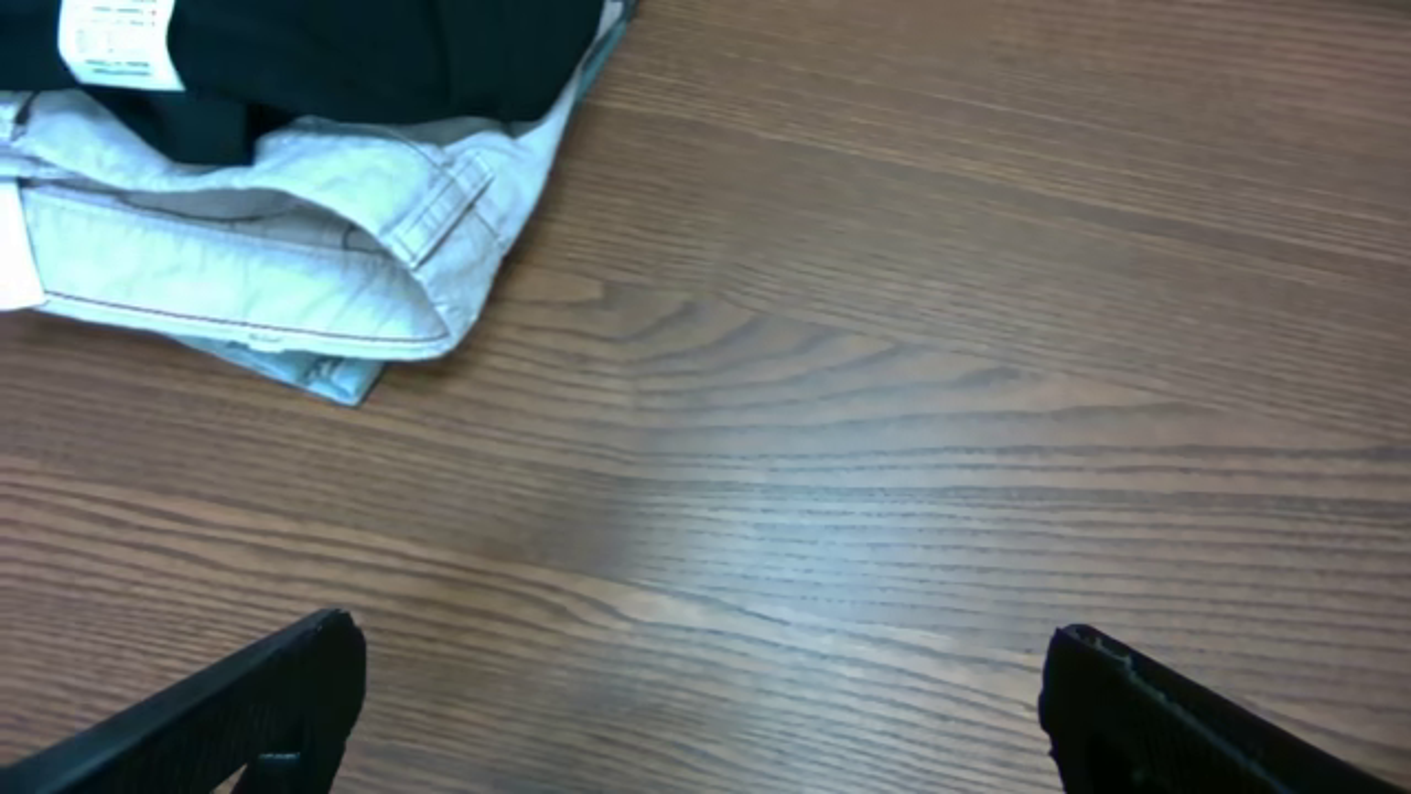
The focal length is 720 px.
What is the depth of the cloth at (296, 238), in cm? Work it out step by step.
Real size ≈ 7.4 cm
Opposite edges: (293, 127), (300, 354)
Size in pixels = √((300 - 293)² + (354 - 127)²) = 227 px
Depth = focal length · real size / size in pixels = 720 · 7.4 / 227 = 23.5 cm
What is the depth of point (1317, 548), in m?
0.31
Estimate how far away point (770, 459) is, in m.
0.30
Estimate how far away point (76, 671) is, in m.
0.26
